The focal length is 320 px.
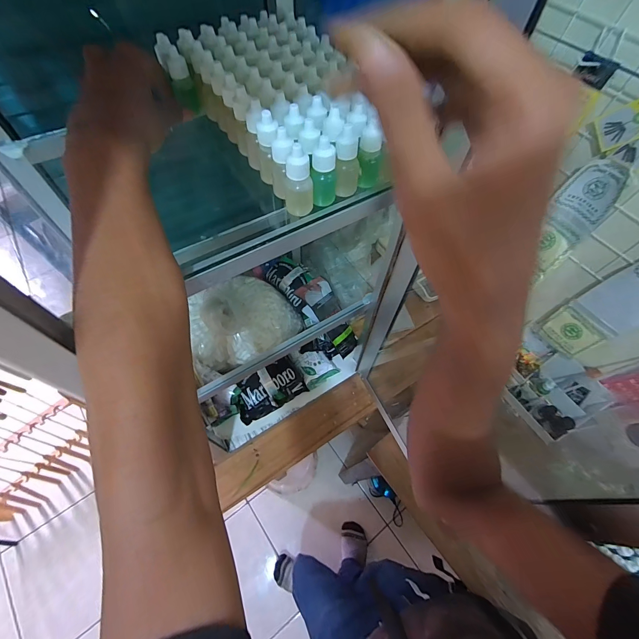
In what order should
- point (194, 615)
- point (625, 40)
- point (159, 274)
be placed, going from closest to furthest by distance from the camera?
1. point (194, 615)
2. point (159, 274)
3. point (625, 40)

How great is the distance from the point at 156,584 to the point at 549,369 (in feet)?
2.73

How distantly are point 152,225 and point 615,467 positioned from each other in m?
0.97

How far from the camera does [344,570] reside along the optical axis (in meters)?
1.13

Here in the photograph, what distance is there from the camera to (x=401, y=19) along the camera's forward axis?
11.5 centimetres

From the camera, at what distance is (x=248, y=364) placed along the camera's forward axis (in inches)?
17.57

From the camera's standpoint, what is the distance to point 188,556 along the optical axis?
0.508 ft

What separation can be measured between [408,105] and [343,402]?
600 mm

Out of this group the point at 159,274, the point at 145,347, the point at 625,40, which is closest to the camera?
the point at 145,347

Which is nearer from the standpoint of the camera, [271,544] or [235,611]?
[235,611]

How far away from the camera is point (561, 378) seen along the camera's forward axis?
28.17 inches

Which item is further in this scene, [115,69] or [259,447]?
[259,447]

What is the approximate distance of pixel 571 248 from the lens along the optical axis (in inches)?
23.45

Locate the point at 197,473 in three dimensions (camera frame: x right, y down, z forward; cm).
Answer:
(-7.2, 9.0, 18.8)

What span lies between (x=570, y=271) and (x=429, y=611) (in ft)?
2.15

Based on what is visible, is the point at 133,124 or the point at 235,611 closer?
the point at 235,611

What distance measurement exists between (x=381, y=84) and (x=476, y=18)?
1.34 inches

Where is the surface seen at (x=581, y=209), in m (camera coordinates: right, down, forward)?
(0.452, -0.190, 0.554)

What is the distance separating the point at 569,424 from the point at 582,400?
0.07 metres

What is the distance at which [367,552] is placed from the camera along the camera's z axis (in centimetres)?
119.9

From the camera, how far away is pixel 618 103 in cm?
45.6

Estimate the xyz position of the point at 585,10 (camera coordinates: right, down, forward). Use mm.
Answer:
(361, -420, 435)

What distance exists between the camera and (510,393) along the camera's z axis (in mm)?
731
